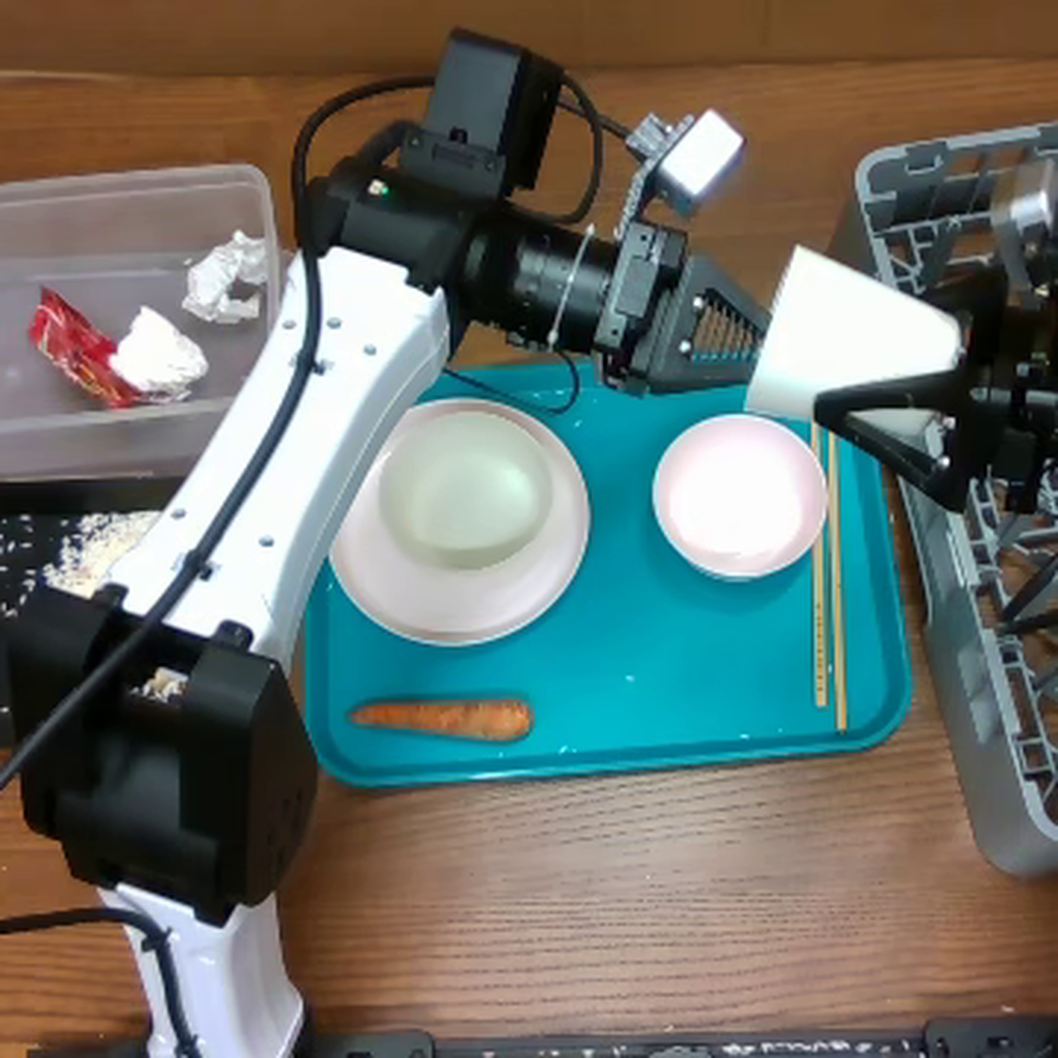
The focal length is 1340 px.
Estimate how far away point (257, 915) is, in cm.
59.1
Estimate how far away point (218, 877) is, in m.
0.49
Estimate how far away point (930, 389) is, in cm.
57.4
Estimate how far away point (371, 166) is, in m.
0.57
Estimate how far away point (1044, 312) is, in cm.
60.8
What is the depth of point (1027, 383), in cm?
56.5
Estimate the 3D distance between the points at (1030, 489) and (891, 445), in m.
0.06
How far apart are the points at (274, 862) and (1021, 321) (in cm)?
38.7
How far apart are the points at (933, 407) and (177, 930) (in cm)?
37.9
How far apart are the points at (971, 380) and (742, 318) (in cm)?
13.3
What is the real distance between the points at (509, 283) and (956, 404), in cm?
20.9
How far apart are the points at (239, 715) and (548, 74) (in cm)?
34.5
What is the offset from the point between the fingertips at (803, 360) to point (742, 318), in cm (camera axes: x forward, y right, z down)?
0.5, -3.0, -2.1
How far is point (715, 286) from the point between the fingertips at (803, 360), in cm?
5.7
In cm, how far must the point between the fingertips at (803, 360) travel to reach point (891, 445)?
7.4
